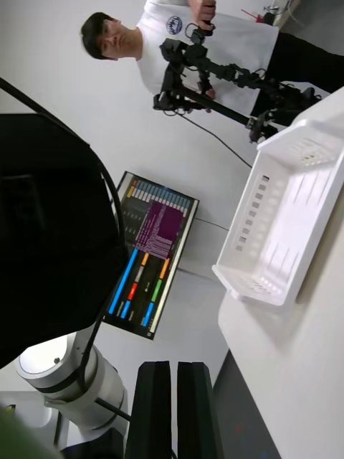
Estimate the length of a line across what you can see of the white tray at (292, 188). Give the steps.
Physical size ≈ 35.3 cm
Edge pixels: (248, 303), (316, 122)
Apparent size = √((316 - 248)² + (303 - 122)²) = 193 px
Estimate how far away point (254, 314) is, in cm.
69.6
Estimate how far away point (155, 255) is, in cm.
201.9
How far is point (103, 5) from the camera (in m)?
2.212
